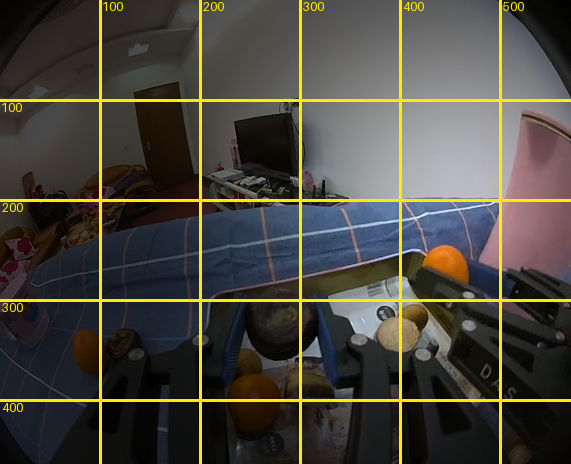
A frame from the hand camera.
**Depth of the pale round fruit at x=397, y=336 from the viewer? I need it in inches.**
roughly 5.1 inches

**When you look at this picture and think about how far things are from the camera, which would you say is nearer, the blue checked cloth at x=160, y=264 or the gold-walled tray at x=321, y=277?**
the gold-walled tray

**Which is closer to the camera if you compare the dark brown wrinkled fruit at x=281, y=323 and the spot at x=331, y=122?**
the dark brown wrinkled fruit at x=281, y=323

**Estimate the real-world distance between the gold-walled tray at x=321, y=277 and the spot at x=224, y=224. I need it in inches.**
roughly 4.8 inches

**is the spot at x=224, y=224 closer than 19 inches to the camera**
yes

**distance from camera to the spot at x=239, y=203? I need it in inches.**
roughly 74.8 inches

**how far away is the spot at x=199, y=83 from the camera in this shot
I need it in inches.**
roughly 99.3 inches

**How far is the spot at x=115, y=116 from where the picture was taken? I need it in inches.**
roughly 101.3 inches

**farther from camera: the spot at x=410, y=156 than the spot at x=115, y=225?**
no

